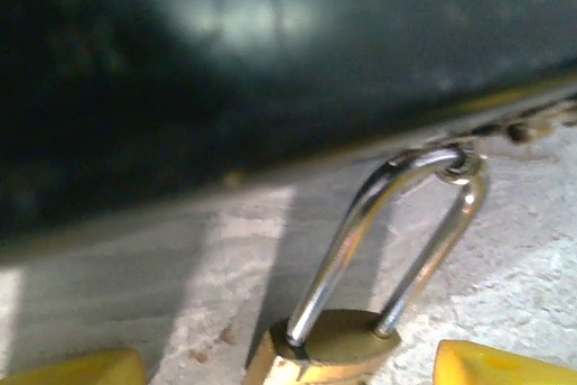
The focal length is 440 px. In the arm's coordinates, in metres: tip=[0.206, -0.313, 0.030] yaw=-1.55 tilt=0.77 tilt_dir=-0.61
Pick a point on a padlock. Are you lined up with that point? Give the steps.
Padlock: pixel (317, 366)
Spot straight below the gripper: (280, 364)
Gap right in the image ≈ 0.002 m
Gap up in the image ≈ 0.001 m
Image right, in the arm's axes = (cos(yaw), sin(yaw)) = (cos(-1.55), sin(-1.55)) = (0.021, -1.000)
Image up, in the arm's axes = (-sin(yaw), cos(yaw)) = (1.000, 0.021)
Move = gap right × image right + gap up × image up = 0.002 × (0.021, -1.000) + 0.001 × (1.000, 0.021) = (0.001, -0.002) m
New position = tip + move = (0.206, -0.313) + (0.001, -0.002) = (0.207, -0.315) m
Distance to move = √(0.001² + (-0.002)²) = 0.002 m
Lined up (within 0.02 m)? 0.002 < 0.02, so yes
